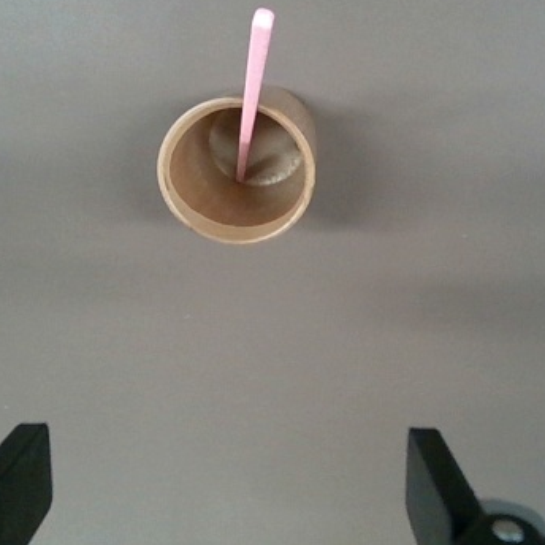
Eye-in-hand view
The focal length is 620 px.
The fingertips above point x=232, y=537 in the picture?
yes
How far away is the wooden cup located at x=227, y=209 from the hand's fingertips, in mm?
about 224 mm
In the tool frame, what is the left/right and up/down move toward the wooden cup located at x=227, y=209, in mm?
16 mm to the left, 41 mm up
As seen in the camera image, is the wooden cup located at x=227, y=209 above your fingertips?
yes
